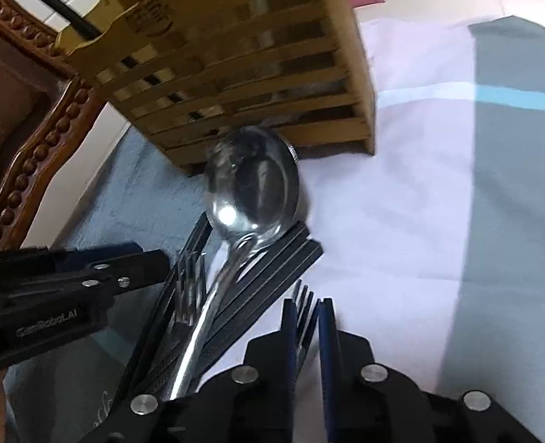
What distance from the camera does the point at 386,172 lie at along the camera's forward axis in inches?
6.57

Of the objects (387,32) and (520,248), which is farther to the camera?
(387,32)

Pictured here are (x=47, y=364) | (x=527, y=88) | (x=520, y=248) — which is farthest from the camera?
(x=47, y=364)

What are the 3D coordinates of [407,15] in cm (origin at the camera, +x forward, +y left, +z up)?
(96.3, -46.6, 75.5)

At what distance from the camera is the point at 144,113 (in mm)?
185

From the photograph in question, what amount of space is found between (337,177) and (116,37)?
0.459 feet

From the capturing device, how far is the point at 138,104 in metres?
0.177

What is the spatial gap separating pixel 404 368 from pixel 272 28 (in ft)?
0.488

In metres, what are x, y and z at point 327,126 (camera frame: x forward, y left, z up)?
(0.171, -0.029, 0.051)

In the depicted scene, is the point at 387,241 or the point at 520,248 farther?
the point at 387,241

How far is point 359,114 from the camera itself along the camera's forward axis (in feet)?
0.521

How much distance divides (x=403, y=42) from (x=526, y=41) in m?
0.098

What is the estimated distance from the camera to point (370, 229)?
155mm

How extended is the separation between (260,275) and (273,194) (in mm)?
39

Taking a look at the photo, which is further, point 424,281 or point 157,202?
point 157,202

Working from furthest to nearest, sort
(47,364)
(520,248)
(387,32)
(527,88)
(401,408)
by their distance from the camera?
(387,32) > (47,364) > (527,88) > (520,248) > (401,408)

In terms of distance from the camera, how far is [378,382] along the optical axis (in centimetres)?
7.1

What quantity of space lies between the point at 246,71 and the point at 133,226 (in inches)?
5.77

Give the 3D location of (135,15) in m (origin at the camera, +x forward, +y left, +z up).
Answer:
(0.119, 0.064, 0.091)

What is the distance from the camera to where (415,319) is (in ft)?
0.404

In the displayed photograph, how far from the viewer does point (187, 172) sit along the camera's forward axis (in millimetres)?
235

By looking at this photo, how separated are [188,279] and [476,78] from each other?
0.210 metres

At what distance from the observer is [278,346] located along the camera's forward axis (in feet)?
0.310
